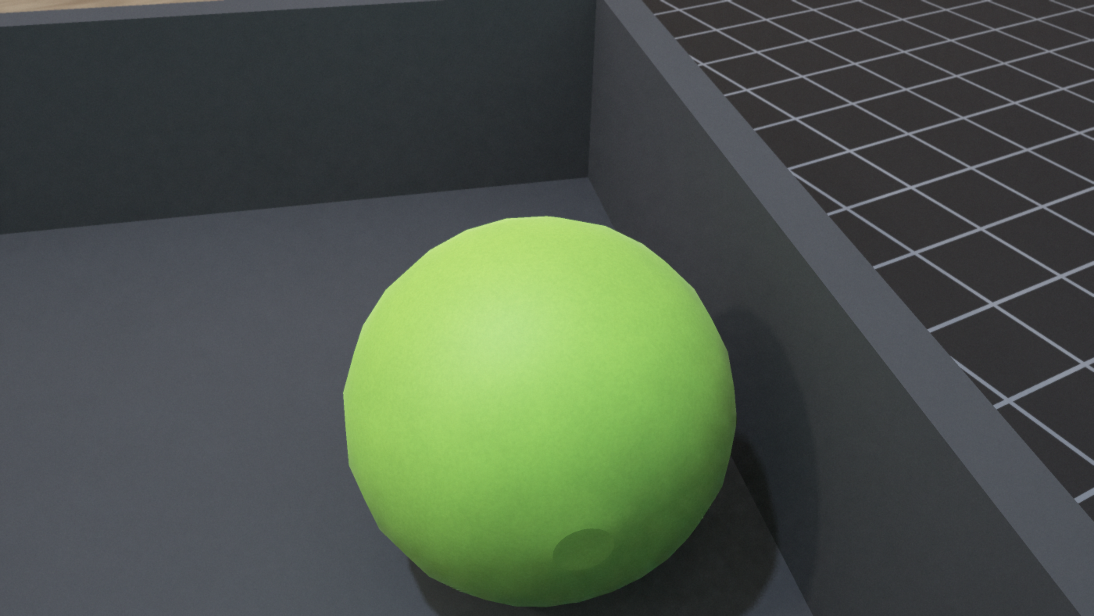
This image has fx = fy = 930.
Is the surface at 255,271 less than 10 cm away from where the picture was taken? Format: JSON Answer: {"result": false}
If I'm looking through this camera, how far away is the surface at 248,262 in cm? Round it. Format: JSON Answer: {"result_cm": 31}
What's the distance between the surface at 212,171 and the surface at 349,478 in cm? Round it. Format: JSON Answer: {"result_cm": 14}
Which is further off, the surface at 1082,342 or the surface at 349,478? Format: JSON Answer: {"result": "surface at 1082,342"}
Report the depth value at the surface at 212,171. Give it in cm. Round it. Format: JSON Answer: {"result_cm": 33}
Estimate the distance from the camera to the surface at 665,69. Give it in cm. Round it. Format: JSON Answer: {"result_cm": 26}
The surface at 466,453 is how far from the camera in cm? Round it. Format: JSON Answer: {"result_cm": 16}
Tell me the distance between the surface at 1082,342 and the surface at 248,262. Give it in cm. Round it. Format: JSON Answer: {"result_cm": 27}
